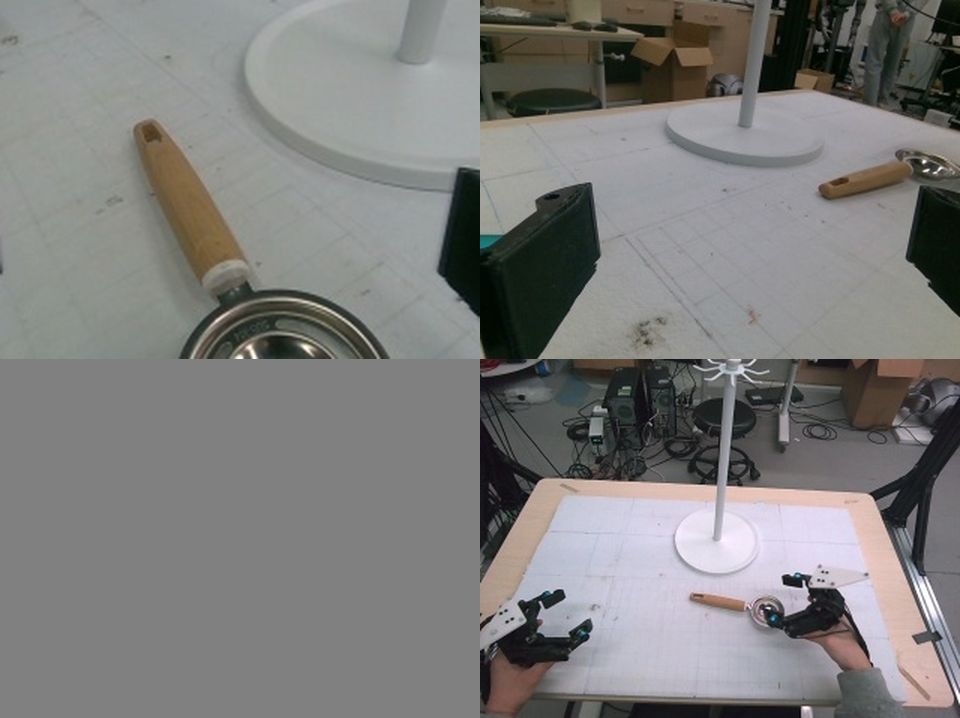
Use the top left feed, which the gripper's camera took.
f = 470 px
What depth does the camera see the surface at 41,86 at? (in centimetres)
32.5 cm.

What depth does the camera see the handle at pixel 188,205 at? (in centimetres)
21.0 cm.

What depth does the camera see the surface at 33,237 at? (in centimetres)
22.4 cm.

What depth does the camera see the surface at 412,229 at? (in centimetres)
22.2 cm.

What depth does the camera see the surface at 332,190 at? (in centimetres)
24.1 cm.

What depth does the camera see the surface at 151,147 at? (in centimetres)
24.4 cm.

